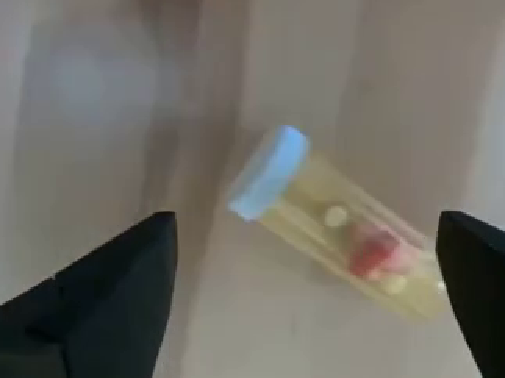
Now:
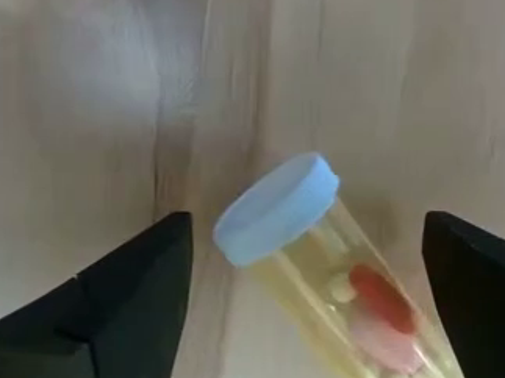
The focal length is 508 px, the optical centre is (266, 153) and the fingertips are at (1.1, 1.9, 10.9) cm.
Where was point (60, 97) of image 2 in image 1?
[76, 95]
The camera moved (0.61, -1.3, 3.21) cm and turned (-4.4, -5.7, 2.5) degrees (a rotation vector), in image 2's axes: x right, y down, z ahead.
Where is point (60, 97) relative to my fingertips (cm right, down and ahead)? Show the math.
Match in image 1: (76, 95)
Lens distortion: small
Corrected for the turn = (76, 95) rotated by (4.4, 5.7, -2.5) degrees = (127, 65)
Disparity in x = 127 - 60 = 67 px
Pixels from centre = 127 - 266 = -139 px
Depth = (focal length * move right - pixels from centre * move ahead) / disparity = (508 * 0.61 - (-139) * 3.21) / 67 = (309.88 - (-446.19)) / 67 = 756.07 / 67 = 11.3 cm
Right of the camera = (x - centre x) * depth / focal length = (60 - 266) * 11.3 / 508 = -4.6 cm
Down from the camera = (y - centre y) * depth / focal length = (97 - 153) * 11.3 / 508 = -1.2 cm
Offset = (right, down, depth) - fingertips = (-4.6, -1.2, 11.3) - (1.1, 1.9, 10.9) = (-5.7, -3.1, 0.4) cm
Between the fingers? no
